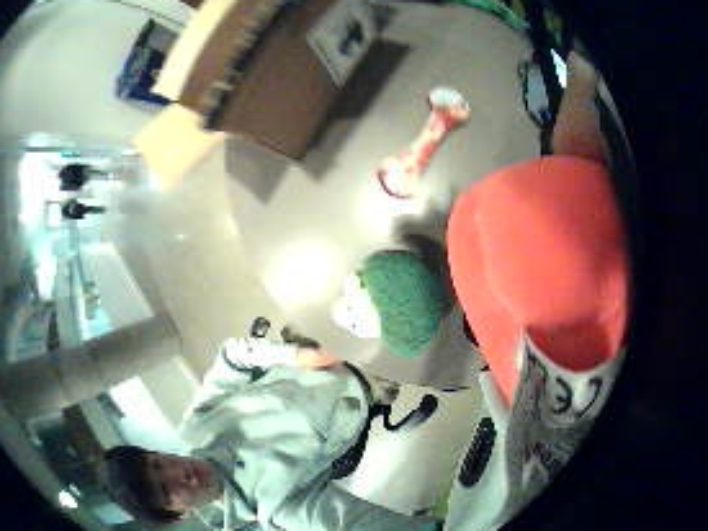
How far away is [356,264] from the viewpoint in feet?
1.13

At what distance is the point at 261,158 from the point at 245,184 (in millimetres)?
68

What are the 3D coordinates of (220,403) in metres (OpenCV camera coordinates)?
(-0.337, 0.403, 0.409)

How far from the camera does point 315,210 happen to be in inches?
13.34

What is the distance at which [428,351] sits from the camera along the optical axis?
0.34 m

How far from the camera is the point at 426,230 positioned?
0.30m

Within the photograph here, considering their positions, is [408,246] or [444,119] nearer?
[444,119]

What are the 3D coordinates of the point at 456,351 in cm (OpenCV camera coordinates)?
(18.6, 15.2, 33.2)

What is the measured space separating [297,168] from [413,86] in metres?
0.25

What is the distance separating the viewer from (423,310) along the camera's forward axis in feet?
0.83

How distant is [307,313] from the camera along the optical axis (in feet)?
1.28

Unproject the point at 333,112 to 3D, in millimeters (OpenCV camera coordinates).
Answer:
(-22, -266, 287)

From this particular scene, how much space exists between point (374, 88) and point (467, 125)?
0.16 m

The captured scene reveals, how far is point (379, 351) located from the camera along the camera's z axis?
0.37m

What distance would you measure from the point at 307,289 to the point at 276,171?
242 millimetres

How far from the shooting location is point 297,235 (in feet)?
1.18

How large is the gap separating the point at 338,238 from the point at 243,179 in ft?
0.83

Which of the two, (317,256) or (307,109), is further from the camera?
(317,256)

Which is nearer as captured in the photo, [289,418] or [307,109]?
[307,109]

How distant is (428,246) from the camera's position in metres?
0.31

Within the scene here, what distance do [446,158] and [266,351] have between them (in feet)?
2.09
